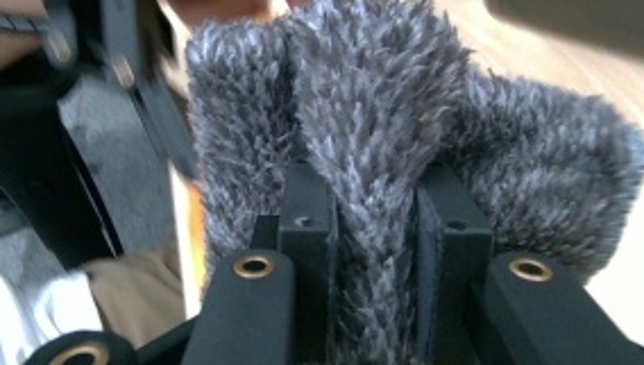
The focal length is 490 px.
<question>For this image, is the camera closer to the point at (28, 236) or not, when compared with the point at (246, 134)? Return a boolean.</question>
<answer>False</answer>
<question>For this image, is the camera closer to the point at (139, 323) or not, when compared with the point at (150, 125)? Return a boolean.</question>
<answer>False</answer>
<question>For this image, is the camera closer to the point at (60, 23) or not, when compared with the point at (354, 218)? Return a boolean.</question>
<answer>False</answer>
<question>How far apart are the point at (139, 323) and the point at (375, 214) in real space, point to point? Use a full sentence.</question>
<answer>In the real scene, the point at (139, 323) and the point at (375, 214) are separated by 12 inches, point to point.</answer>
<question>How far off is the point at (375, 214) from whoever took this picture? Use a full sentence.</question>
<answer>In this image, the depth of the point at (375, 214) is roughly 3 inches.</answer>
<question>Any idea how far the point at (60, 23) is from the point at (246, 134)? Use a full sentence.</question>
<answer>A straight line from the point at (60, 23) to the point at (246, 134) would be 4 inches long.</answer>
